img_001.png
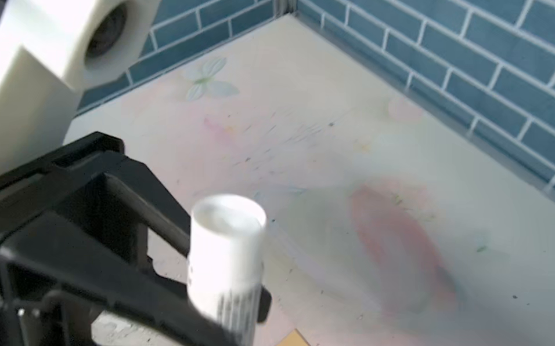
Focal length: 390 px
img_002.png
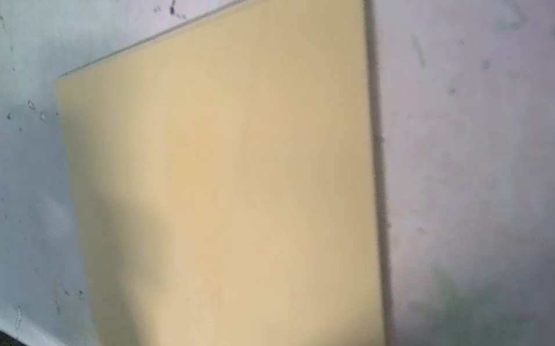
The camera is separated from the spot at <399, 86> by 70 mm.
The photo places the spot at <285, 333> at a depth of 87 mm.
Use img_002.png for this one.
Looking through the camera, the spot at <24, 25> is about 144 mm away.
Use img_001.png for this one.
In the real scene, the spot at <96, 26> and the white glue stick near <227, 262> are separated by 69 mm, point to point.
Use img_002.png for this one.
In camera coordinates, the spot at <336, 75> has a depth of 75 mm.
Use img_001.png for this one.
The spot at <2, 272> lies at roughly 106 mm from the camera.
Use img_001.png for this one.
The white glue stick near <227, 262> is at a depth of 115 mm.
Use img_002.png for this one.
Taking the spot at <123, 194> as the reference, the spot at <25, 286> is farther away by 54 mm.
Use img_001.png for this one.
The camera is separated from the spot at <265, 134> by 586 mm.
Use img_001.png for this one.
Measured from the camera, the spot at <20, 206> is 119 mm away.
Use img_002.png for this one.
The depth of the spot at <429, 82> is 67 mm.
